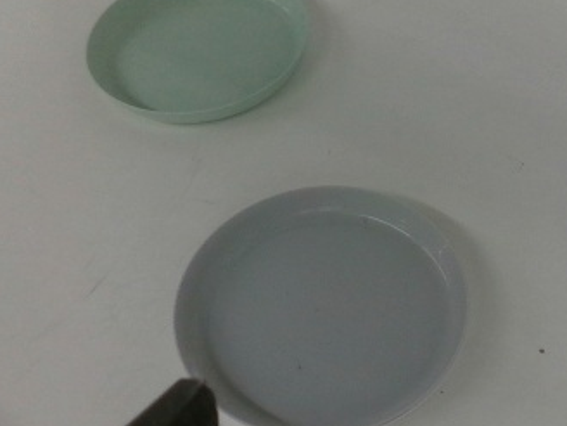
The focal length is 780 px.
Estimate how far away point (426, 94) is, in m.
0.62
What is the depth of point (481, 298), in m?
0.50
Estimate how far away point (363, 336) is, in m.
0.49
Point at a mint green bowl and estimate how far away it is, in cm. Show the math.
Pixel: (196, 42)
Endpoints: (89, 63), (309, 26)
Span in the image = sqrt((309 - 89)^2 + (63 - 26)^2) = 223 px
Actual span: about 18.4 cm
Distance from the camera = focal length * actual span / span in the image = 780 * 18.4 / 223 = 64.4 cm
